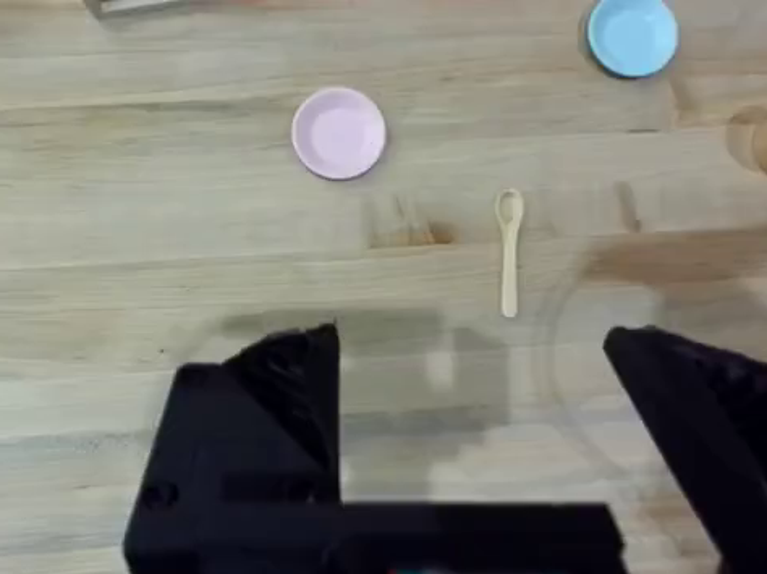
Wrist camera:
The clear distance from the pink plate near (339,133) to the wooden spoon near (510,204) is 4.2 in.
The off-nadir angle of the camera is 9°.
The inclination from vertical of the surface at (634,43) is 86°.
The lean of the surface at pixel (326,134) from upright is 87°.
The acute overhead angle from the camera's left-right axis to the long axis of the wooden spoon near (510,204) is 89°.
